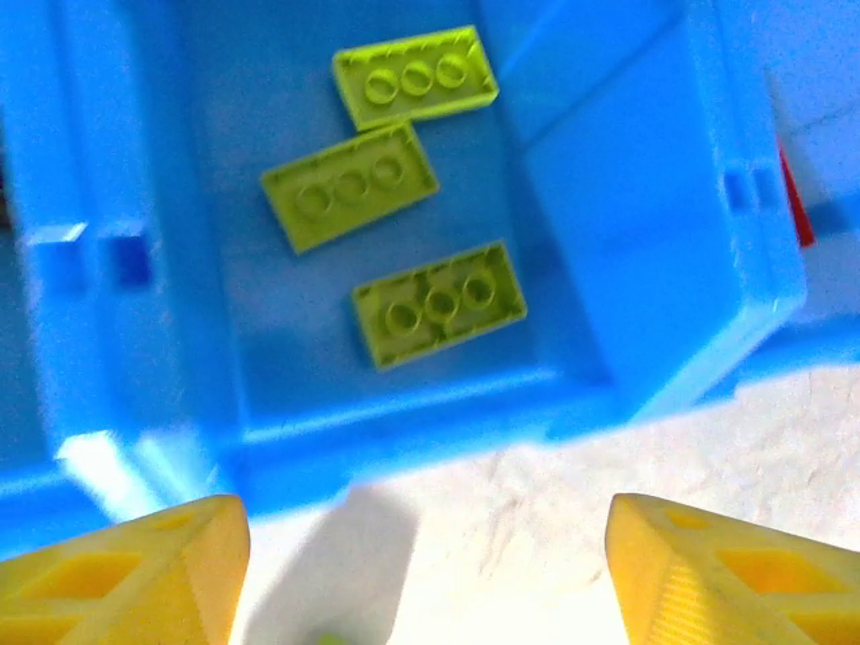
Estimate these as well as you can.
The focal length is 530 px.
Query: Are you pointing at the lime-green lego at (434, 74) closely enough that the miss is under 3 cm?
Result: No.
Query: Moving forward 20 cm along where it's aimed, does the hand stay short of the lime-green brick at (417, 312)?
Result: No.
Query: What's the approach distance from the fingertips to the lime-green lego at (434, 74)?
Result: Around 18 cm forward.
Query: Is my end effector aligned on the lime-green brick at (417, 312) inside 3 cm?
Result: Yes.
